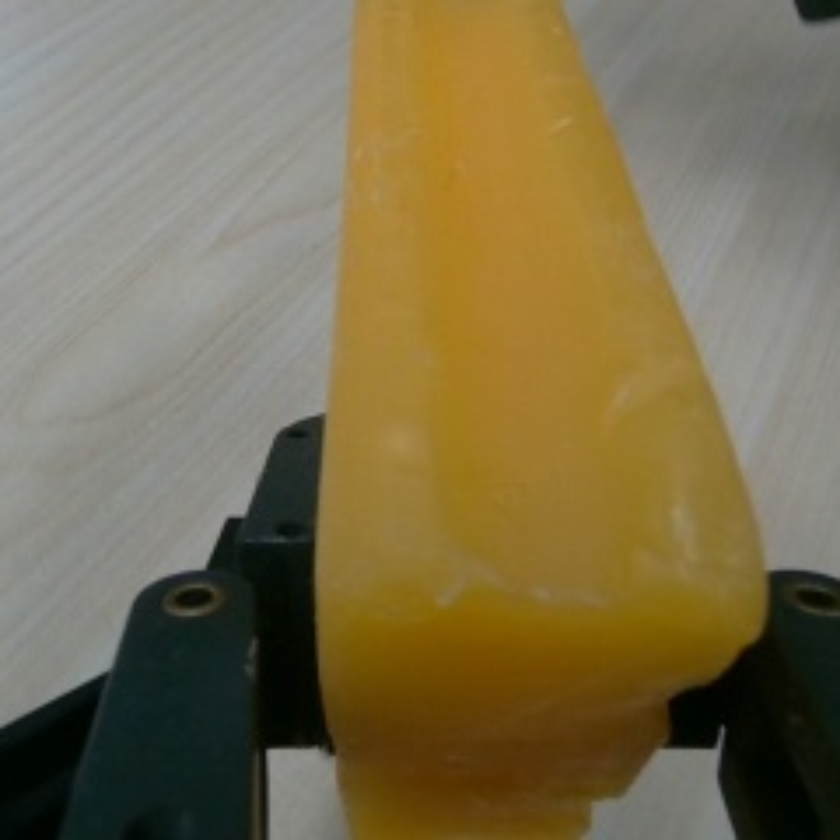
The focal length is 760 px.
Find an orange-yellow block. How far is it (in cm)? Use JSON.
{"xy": [540, 586], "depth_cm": 5.8}
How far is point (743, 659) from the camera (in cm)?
7.1
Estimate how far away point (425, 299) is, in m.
0.076
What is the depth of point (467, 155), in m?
0.090
